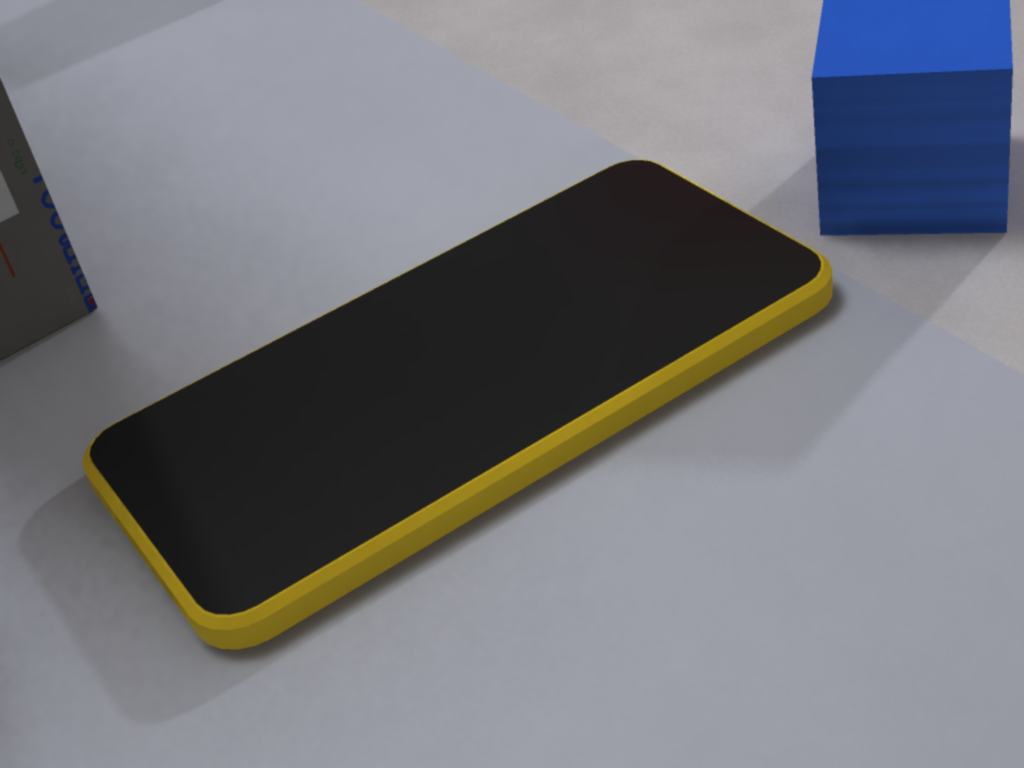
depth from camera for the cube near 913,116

30cm

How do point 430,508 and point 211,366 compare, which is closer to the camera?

Point 430,508

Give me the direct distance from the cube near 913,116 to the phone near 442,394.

11cm

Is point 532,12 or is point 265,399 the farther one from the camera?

Point 532,12

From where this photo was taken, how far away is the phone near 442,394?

29cm

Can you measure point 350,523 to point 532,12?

21cm

